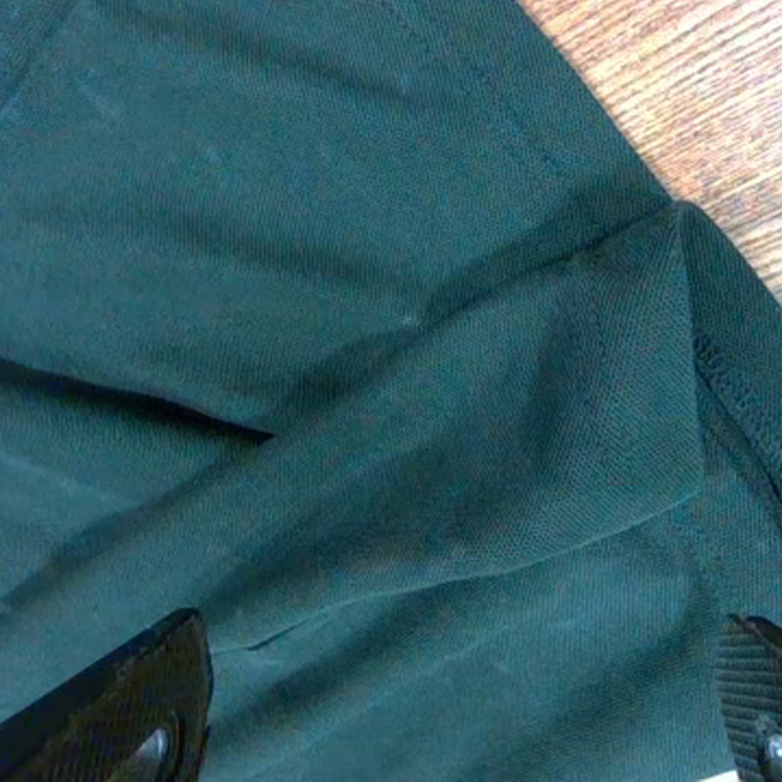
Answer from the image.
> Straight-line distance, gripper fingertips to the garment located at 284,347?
approximately 10.2 cm
